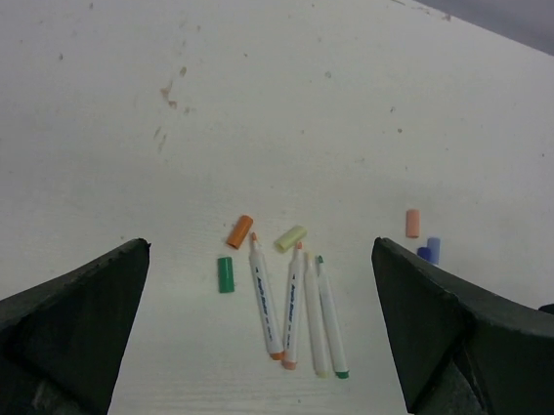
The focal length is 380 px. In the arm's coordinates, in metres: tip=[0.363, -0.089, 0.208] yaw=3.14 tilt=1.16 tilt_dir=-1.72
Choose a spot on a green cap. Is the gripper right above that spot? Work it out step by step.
Green cap: pixel (225, 263)
Going straight down, the gripper lands at: (198, 274)
Error right in the picture ≈ 0.022 m
Error up in the picture ≈ 0.010 m
Picture right, in the arm's axes = (cos(yaw), sin(yaw)) = (cos(3.14), sin(3.14)) = (-1.000, 0.002)
Picture up, in the arm's axes = (-sin(yaw), cos(yaw)) = (-0.002, -1.000)
Move = error right · picture right + error up · picture up = 0.022 · (-1.000, 0.002) + 0.010 · (-0.002, -1.000) = (-0.022, -0.010) m
Goal = tip + move = (0.363, -0.089) + (-0.022, -0.010) = (0.341, -0.099) m
Length of the move = √((-0.022)² + (-0.010)²) = 0.024 m
Lined up (within 0.02 m)? 0.024 ≥ 0.02, so no
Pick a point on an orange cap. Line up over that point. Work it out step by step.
Orange cap: pixel (239, 231)
Going straight down, the gripper lands at: (198, 274)
Error right in the picture ≈ 0.034 m
Error up in the picture ≈ 0.037 m
Picture right, in the arm's axes = (cos(yaw), sin(yaw)) = (cos(3.14), sin(3.14)) = (-1.000, 0.002)
Picture up, in the arm's axes = (-sin(yaw), cos(yaw)) = (-0.002, -1.000)
Move = error right · picture right + error up · picture up = 0.034 · (-1.000, 0.002) + 0.037 · (-0.002, -1.000) = (-0.034, -0.037) m
Goal = tip + move = (0.363, -0.089) + (-0.034, -0.037) = (0.329, -0.126) m
Length of the move = √((-0.034)² + (-0.037)²) = 0.050 m
Lined up before the move (within 0.02 m)? 0.050 ≥ 0.02, so no
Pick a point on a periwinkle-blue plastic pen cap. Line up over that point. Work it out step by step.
Periwinkle-blue plastic pen cap: pixel (433, 241)
Going straight down, the gripper lands at: (198, 274)
Error right in the picture ≈ 0.255 m
Error up in the picture ≈ 0.039 m
Picture right, in the arm's axes = (cos(yaw), sin(yaw)) = (cos(3.14), sin(3.14)) = (-1.000, 0.002)
Picture up, in the arm's axes = (-sin(yaw), cos(yaw)) = (-0.002, -1.000)
Move = error right · picture right + error up · picture up = 0.255 · (-1.000, 0.002) + 0.039 · (-0.002, -1.000) = (-0.255, -0.038) m
Goal = tip + move = (0.363, -0.089) + (-0.255, -0.038) = (0.108, -0.127) m
Length of the move = √((-0.255)² + (-0.038)²) = 0.258 m
Lined up before the move (within 0.02 m)? 0.258 ≥ 0.02, so no
